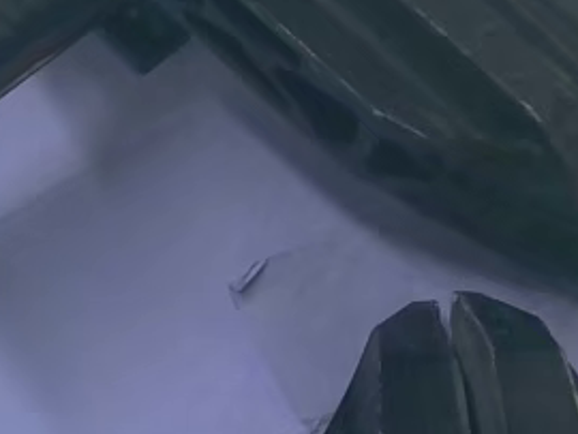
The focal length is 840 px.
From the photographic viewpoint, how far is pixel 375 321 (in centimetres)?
10.1

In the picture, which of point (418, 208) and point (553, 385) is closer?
point (553, 385)

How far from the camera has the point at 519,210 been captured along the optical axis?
8.9 centimetres

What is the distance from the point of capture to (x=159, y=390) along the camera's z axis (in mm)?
102

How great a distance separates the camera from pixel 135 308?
0.11 m

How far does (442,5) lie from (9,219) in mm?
67

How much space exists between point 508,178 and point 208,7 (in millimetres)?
39

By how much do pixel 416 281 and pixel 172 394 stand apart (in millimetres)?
32

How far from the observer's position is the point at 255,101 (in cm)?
12.4

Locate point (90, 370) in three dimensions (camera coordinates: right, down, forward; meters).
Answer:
(-0.024, 0.019, 0.105)

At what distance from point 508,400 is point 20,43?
2.78 inches

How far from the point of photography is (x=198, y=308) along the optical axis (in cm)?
10.7

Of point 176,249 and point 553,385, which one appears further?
point 176,249

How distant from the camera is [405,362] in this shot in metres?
0.07

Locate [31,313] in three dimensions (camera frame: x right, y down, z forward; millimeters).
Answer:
(-33, 12, 111)

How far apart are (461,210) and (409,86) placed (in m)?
0.02

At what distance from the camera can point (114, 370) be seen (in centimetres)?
10.4

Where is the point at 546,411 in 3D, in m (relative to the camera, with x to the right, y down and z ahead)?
(0.021, 0.016, 0.068)

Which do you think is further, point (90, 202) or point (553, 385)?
point (90, 202)

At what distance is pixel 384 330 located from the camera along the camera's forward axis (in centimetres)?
7.7
